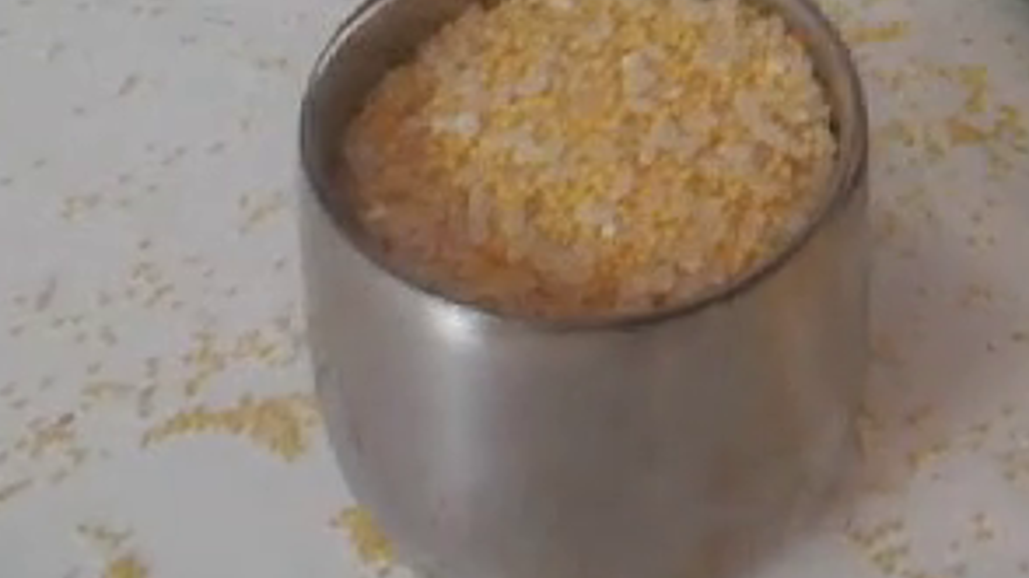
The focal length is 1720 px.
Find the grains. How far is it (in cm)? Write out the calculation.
Pixel: (593, 141)
Edges: (345, 164), (830, 130)
Apparent size = √((830 - 345)² + (164 - 130)²) = 486 px
Real size ≈ 5.9 cm
Distance = focal length × real size / apparent size = 1720 × 5.9 / 486 = 20.9 cm
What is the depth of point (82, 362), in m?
0.280
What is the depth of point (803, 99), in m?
0.210
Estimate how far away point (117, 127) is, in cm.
31.4
